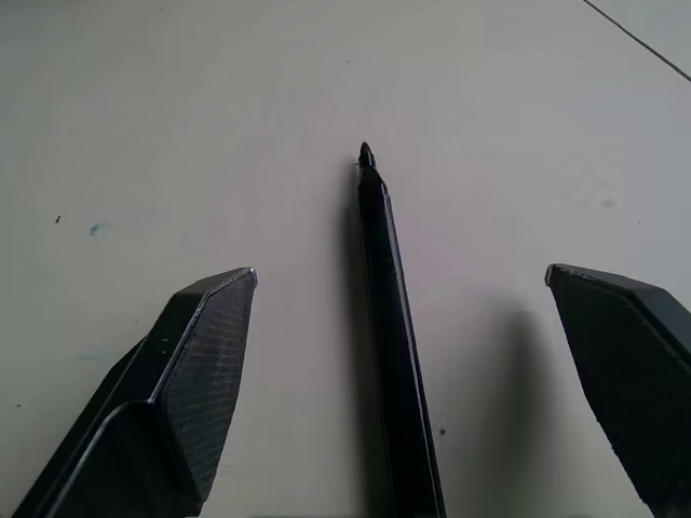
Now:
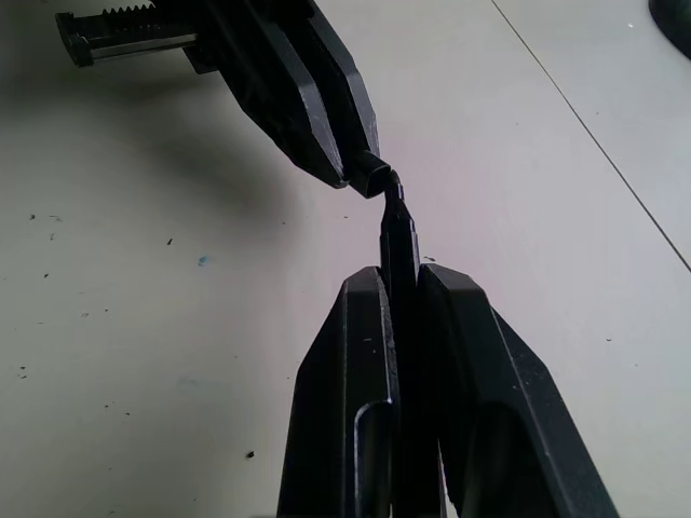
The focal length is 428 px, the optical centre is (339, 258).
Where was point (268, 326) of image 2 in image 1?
[171, 276]
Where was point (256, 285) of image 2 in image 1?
[155, 236]
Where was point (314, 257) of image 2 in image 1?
[219, 190]
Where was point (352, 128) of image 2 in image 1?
moved
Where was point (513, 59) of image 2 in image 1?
out of view
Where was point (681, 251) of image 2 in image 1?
out of view
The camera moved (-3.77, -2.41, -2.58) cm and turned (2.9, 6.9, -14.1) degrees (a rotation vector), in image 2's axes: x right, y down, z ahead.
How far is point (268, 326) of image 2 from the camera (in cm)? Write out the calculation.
Match in image 1: (171, 276)
Lens distortion: small
Corrected for the turn = (171, 276) rotated by (-2.9, -6.9, 14.1) degrees = (107, 249)
Disparity in x = 107 − 268 = -161 px
Pixels from centre = 107 − 339 = -232 px
Depth = (focal length × move right − pixels from centre × move ahead) ÷ disparity = (428 × (-3.77) − (-232) × (-2.58)) ÷ (-161) = (-1613.56 − 598.56) ÷ (-161) = -2212.12 ÷ (-161) = 13.7 cm
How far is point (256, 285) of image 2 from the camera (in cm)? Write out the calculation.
Match in image 1: (155, 236)
Lens distortion: small
Corrected for the turn = (155, 236) rotated by (-2.9, -6.9, 14.1) degrees = (101, 204)
Disparity in x = 101 − 256 = -155 px
Pixels from centre = 101 − 339 = -238 px
Depth = (focal length × move right − pixels from centre × move ahead) ÷ disparity = (428 × (-3.77) − (-238) × (-2.58)) ÷ (-155) = (-1613.56 − 614.04) ÷ (-155) = -2227.6 ÷ (-155) = 14.4 cm
